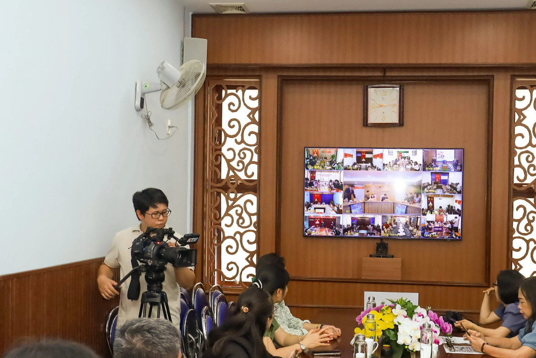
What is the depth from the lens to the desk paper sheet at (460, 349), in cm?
351.2
